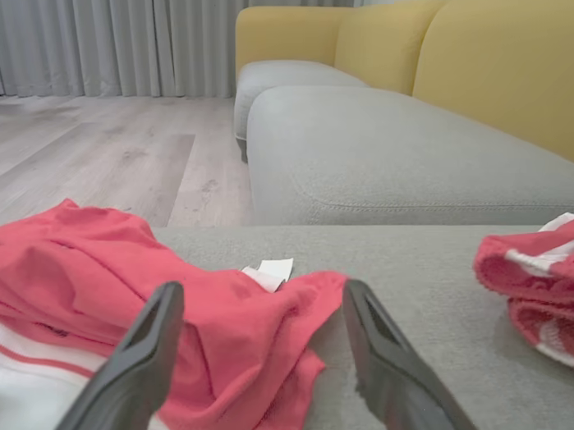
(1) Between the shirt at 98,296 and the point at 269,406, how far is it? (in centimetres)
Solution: 8.8 centimetres
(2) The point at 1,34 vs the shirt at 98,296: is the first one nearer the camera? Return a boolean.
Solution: false
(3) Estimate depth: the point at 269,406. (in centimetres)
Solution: 16.4 centimetres
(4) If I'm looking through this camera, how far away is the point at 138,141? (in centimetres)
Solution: 211.4 centimetres
